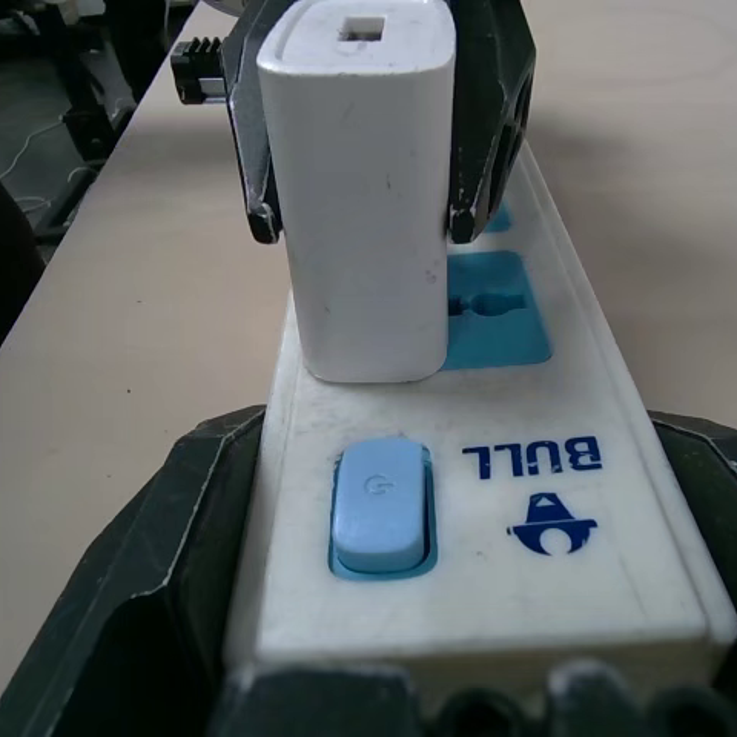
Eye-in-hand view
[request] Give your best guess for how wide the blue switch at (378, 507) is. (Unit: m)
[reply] I'd put it at 0.012 m.
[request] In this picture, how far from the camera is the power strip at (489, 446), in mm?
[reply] Looks like 81 mm.
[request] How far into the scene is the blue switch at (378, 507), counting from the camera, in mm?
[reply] It's 72 mm away.
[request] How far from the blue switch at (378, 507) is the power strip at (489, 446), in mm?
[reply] It comes to 18 mm.
